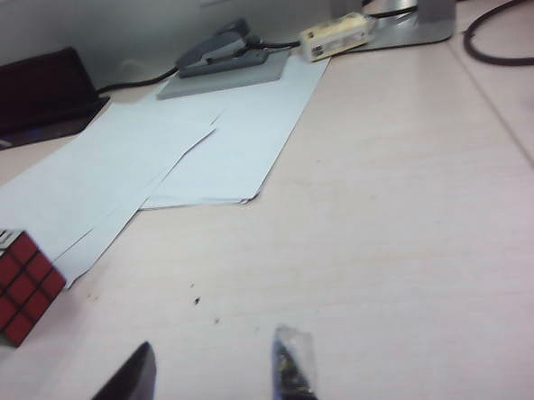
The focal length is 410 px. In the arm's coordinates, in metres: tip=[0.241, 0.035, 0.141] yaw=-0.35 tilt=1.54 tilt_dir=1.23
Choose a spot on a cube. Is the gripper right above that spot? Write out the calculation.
Cube: at (2, 284)
Where the gripper would land: below the image
Error right in the image ≈ -0.186 m
Error up in the image ≈ 0.130 m
Image right, in the arm's axes = (cos(yaw), sin(yaw)) = (cos(-0.35), sin(-0.35)) = (0.939, -0.343)
Image up, in the arm's axes = (-sin(yaw), cos(yaw)) = (0.343, 0.939)
Move = error right × image right + error up × image up = -0.186 × (0.939, -0.343) + 0.130 × (0.343, 0.939) = (-0.130, 0.186) m
New position = tip + move = (0.241, 0.035) + (-0.130, 0.186) = (0.111, 0.221) m
Length of the move = √((-0.130)² + 0.186²) = 0.227 m
Lined up (within 0.02 m)? 0.227 ≥ 0.02, so no
